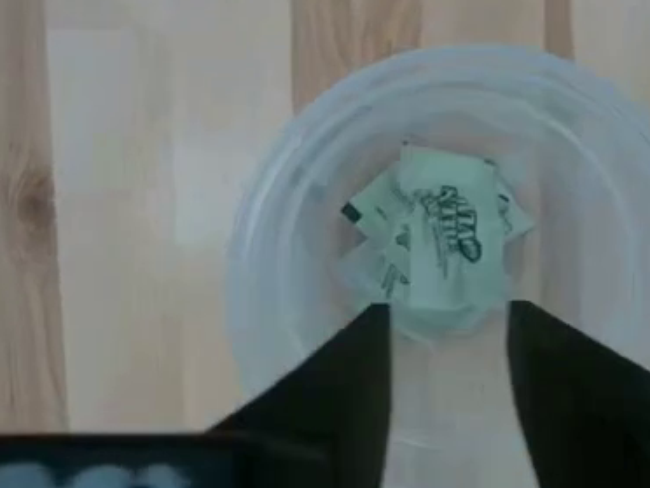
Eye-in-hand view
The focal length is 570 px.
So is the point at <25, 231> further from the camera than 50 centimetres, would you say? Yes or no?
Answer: no
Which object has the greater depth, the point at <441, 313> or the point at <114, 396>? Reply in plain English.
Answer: The point at <114, 396> lies farther out.
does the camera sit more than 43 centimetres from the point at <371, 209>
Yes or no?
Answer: no
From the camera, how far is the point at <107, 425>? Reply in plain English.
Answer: Approximately 22.3 centimetres.
